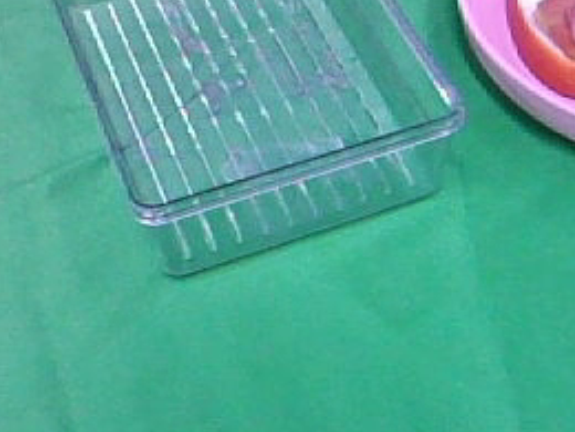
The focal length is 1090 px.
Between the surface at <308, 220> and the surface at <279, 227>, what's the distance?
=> 1.2 centimeters
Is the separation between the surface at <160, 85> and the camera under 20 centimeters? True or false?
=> false
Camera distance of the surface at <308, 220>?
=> 43.6 centimeters
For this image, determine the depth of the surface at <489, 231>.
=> 44.2 centimeters
